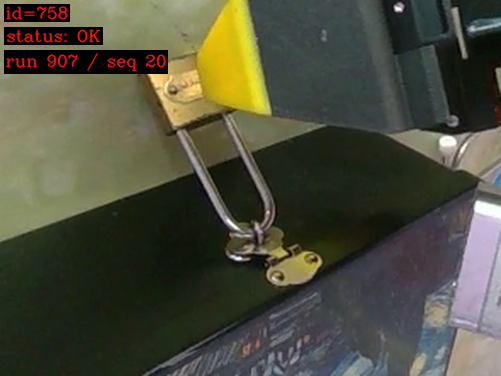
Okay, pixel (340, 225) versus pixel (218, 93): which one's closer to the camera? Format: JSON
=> {"value": "pixel (218, 93)"}
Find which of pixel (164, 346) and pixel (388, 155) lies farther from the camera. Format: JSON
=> {"value": "pixel (388, 155)"}
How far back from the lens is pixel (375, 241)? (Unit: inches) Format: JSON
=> {"value_in": 10.0}
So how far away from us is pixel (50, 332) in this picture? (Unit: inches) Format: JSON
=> {"value_in": 8.3}
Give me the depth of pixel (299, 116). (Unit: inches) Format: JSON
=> {"value_in": 6.6}
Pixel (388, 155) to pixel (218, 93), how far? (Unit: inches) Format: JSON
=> {"value_in": 5.7}
